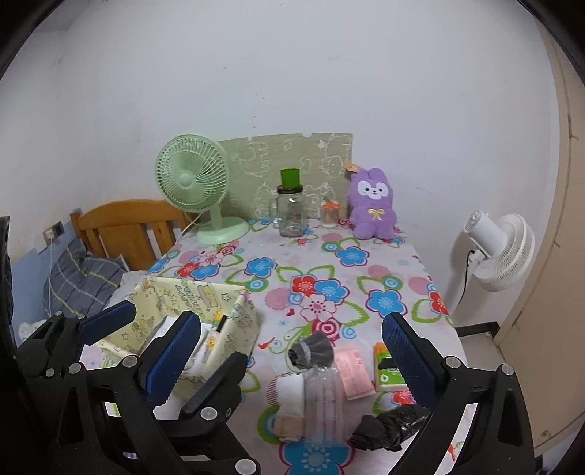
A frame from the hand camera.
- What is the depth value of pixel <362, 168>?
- Approx. 639 millimeters
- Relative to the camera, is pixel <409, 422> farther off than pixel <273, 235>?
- No
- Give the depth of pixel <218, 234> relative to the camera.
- Approx. 649 millimeters
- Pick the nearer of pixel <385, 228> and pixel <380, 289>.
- Pixel <380, 289>
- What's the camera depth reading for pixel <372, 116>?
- Approx. 558 millimeters
